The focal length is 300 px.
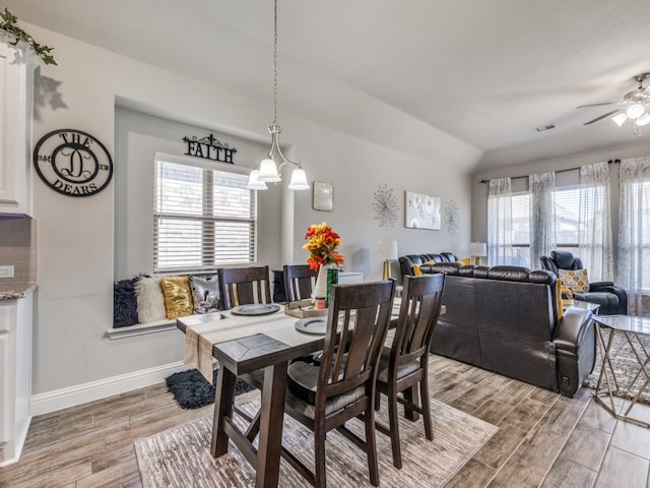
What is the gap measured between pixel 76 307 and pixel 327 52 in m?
3.29

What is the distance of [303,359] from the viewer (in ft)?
6.70

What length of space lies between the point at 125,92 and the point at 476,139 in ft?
19.0

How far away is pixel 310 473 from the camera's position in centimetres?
143

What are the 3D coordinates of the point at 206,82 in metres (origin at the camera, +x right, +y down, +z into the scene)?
(-1.23, -1.67, 3.06)

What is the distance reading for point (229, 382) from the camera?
181cm

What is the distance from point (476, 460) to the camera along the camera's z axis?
1.78 meters

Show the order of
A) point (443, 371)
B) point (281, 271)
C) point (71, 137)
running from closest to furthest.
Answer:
point (71, 137), point (443, 371), point (281, 271)

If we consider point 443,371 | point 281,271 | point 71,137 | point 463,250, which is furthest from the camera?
point 463,250

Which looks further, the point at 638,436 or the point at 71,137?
the point at 71,137

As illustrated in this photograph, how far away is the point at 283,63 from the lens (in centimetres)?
314

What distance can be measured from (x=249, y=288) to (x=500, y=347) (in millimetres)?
2412

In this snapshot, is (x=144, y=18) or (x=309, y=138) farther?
(x=309, y=138)

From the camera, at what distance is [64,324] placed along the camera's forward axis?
237 cm

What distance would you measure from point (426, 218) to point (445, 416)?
13.9ft

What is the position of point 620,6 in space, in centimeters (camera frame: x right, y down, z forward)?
(245, -197, 246)

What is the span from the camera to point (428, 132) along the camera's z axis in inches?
205

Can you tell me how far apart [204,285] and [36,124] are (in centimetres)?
185

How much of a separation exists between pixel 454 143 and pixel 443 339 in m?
4.16

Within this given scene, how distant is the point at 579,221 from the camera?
564 centimetres

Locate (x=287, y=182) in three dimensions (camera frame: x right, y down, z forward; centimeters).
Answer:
(-50, -83, 398)

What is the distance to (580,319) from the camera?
8.39 feet

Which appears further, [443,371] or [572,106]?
[572,106]
